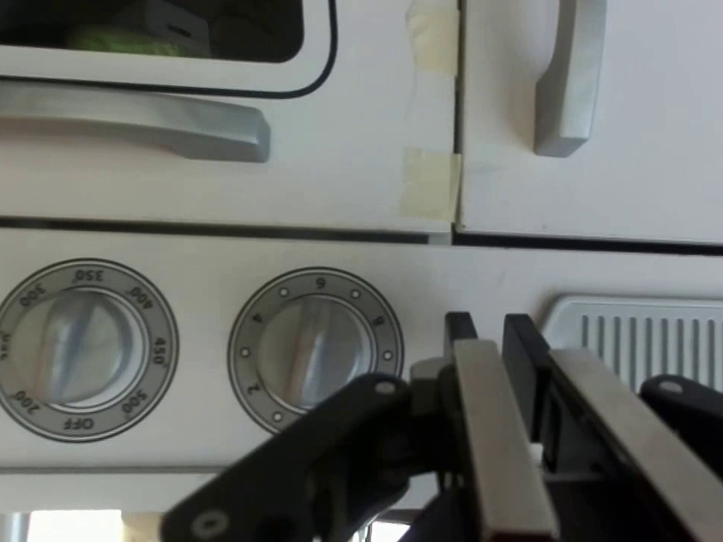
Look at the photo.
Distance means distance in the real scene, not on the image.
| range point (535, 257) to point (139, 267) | 131 millimeters |
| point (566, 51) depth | 169 millimeters |
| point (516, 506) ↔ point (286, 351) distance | 114 millimeters |
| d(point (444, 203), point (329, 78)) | 57 millimeters |
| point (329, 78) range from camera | 186 millimeters |
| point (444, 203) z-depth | 185 millimeters |
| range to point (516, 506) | 73 millimeters |
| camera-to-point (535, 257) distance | 188 millimeters |
